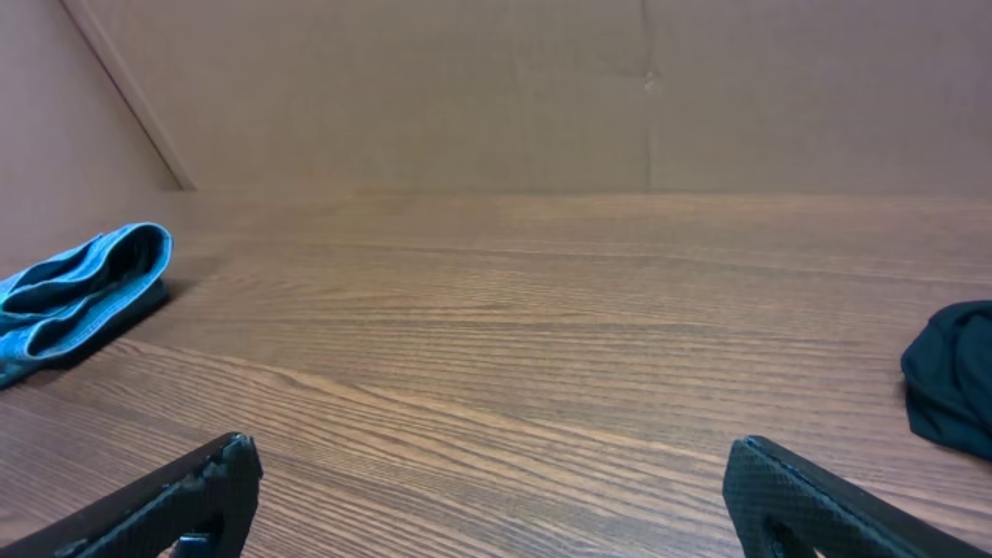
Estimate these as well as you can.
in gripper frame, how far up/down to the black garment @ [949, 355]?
down 8.6 cm
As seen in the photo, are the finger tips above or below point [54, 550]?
above
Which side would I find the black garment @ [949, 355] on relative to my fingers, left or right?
right
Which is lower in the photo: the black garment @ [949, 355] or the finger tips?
the finger tips
